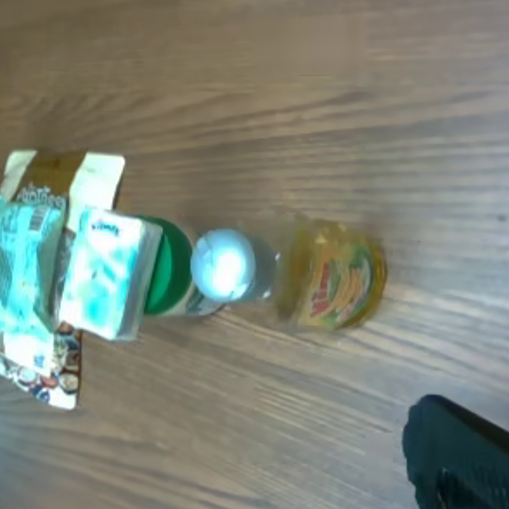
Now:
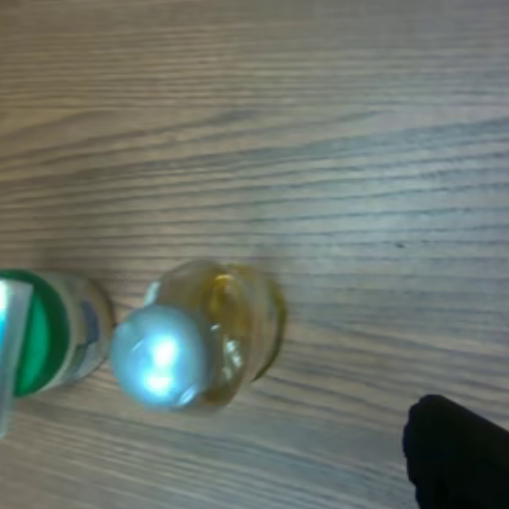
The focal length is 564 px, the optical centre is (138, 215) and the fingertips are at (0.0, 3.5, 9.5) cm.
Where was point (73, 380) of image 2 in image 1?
[198, 314]
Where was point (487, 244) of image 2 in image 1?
out of view
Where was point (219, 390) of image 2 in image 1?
[282, 307]
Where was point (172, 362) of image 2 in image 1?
[230, 269]
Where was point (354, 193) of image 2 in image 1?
[460, 167]
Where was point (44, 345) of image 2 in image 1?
[168, 274]
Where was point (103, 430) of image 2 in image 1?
[222, 359]
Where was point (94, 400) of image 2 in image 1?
[217, 335]
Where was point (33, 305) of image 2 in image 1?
[162, 243]
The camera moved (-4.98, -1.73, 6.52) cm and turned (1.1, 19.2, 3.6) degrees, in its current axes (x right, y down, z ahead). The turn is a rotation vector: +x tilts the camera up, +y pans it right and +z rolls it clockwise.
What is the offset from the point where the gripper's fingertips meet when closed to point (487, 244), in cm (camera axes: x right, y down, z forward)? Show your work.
Same point in image 1: out of view, so can't triangulate
Estimated depth ≈ 28.4 cm
Right of the camera = (x - centre x) * depth / focal length = (487 - 138) * 28.4 / 564 = 17.6 cm
Down from the camera = (y - centre y) * depth / focal length = (244 - 215) * 28.4 / 564 = 1.5 cm
Offset = (right, down, depth) - fingertips = (17.6, 1.5, 28.4) - (0.0, 3.5, 9.5) = (17.6, -2.0, 18.9) cm
Between the fingers? no
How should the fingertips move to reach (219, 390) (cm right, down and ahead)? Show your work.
Same point in image 1: (282, 307)
Lens distortion: small
Corrected for the turn = (282, 307) rotated by (-1.1, -19.2, -3.6) degrees = (96, 312)
Shift in x = 96 - 219 = -123 px
Pixels from centre = 96 - 138 = -42 px
Depth = (focal length * move right - pixels from centre * move ahead) / shift = (564 * (-4.98) - (-42) * 6.52) / (-123) = (-2808.72 - (-273.84)) / (-123) = -2534.88 / (-123) = 20.6 cm
Right of the camera = (x - centre x) * depth / focal length = (219 - 138) * 20.6 / 564 = 3.0 cm
Down from the camera = (y - centre y) * depth / focal length = (390 - 215) * 20.6 / 564 = 6.4 cm
Offset = (right, down, depth) - fingertips = (3.0, 6.4, 20.6) - (0.0, 3.5, 9.5) = (3.0, 2.9, 11.1) cm
Between the fingers? no
